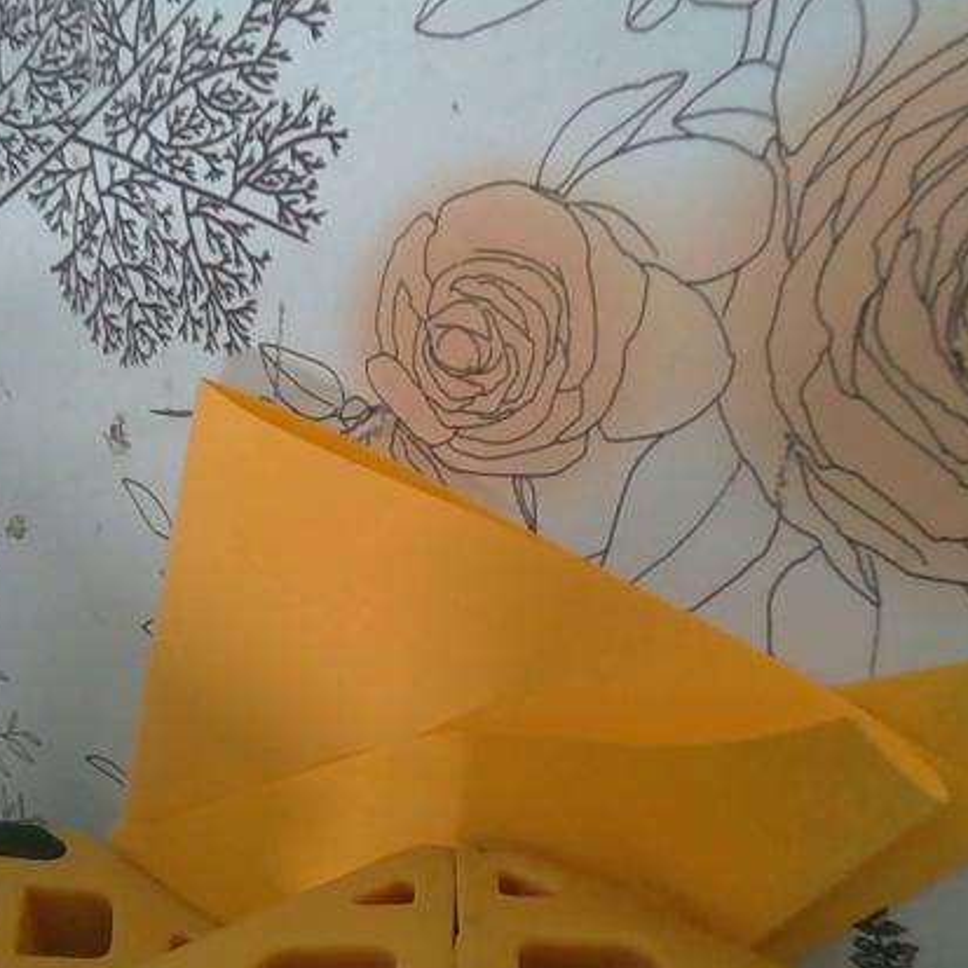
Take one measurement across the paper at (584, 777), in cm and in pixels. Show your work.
Physical size ~ 8.2 cm
Edge pixels: (155, 629), (910, 891)
Apparent size = sqrt((910 - 155)**2 + (891 - 629)**2) = 799 px
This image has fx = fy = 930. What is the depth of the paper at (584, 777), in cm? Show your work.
Distance = focal length * physical size / apparent size = 930 * 8.2 / 799 = 9.5 cm
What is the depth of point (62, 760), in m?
0.13
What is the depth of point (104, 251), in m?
0.11
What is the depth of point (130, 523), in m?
0.11
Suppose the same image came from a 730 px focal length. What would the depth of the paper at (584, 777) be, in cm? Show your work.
Distance = focal length * physical size / apparent size = 730 * 8.2 / 799 = 7.5 cm
